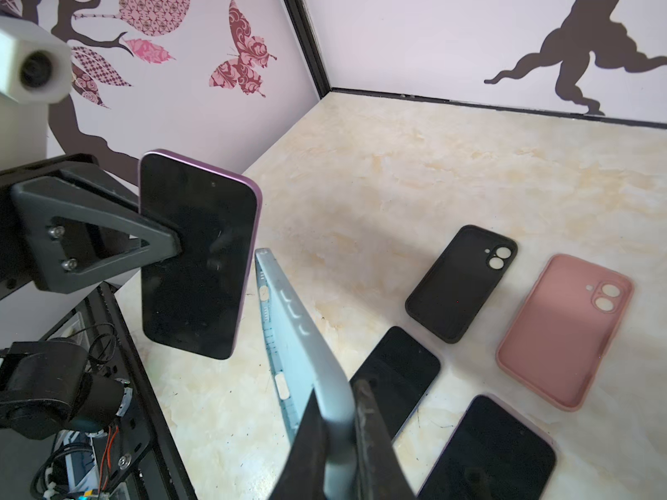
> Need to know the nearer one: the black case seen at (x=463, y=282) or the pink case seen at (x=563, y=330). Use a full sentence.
Between the black case seen at (x=463, y=282) and the pink case seen at (x=563, y=330), the one that comes first in depth is the pink case.
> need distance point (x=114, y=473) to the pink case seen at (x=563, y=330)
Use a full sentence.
Point (x=114, y=473) and the pink case seen at (x=563, y=330) are 21.4 in apart.
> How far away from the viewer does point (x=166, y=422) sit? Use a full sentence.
The z-distance from the camera to point (x=166, y=422) is 15.5 in.
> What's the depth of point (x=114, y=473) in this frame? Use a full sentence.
The distance from the camera to point (x=114, y=473) comes out to 14.4 in.
